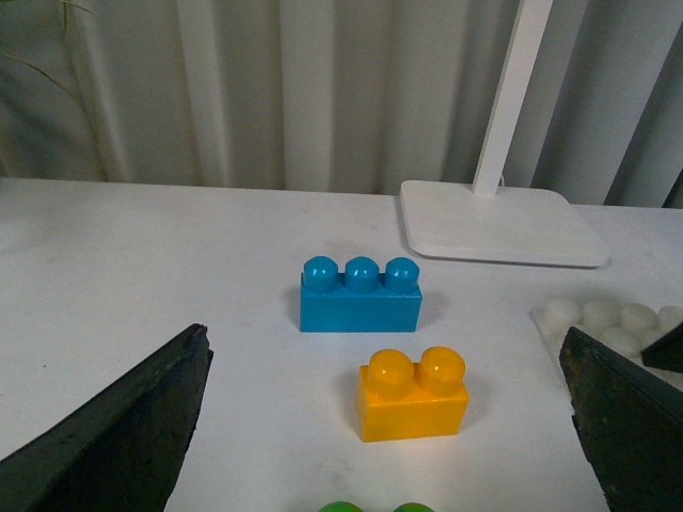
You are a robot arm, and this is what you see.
The blue three-stud brick at (360, 296), length end to end? In cm, please. approx. 9.6 centimetres
What's the grasp width for the blue three-stud brick at (360, 296)? In cm, please. approx. 6.4 centimetres
Given the yellow block at (413, 394) and the blue three-stud brick at (360, 296), return the one closer to the camera. the yellow block
